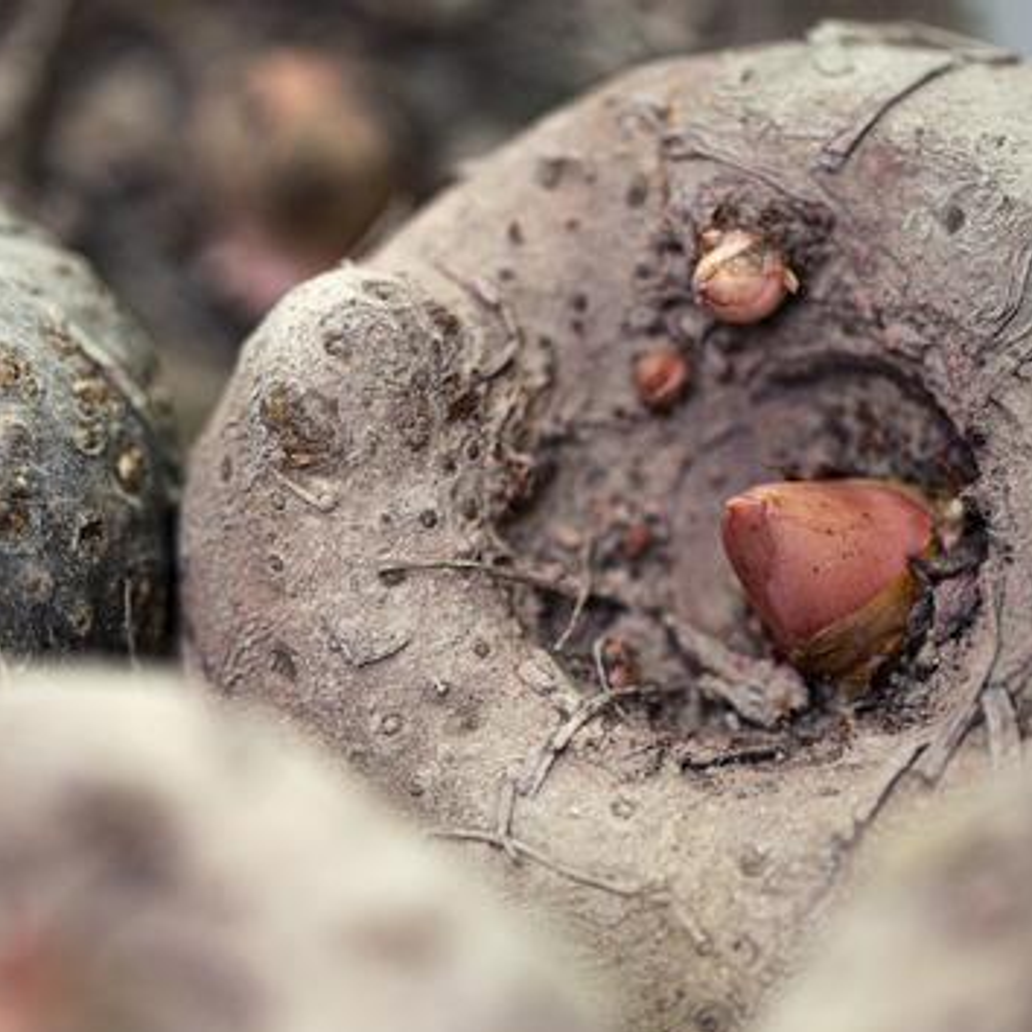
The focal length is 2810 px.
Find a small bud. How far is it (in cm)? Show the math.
Location: (292, 170)
Opposite edges: (246, 310), (330, 53)
Span in pixels = sqrt((330 - 246)^2 + (310 - 53)^2) = 270 px
Physical span: about 3.5 cm
Distance from the camera = focal length * physical span / span in pixels = 2810 * 3.5 / 270 = 36.4 cm
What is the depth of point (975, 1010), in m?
0.204
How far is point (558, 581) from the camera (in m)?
0.279
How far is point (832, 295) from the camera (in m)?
0.274
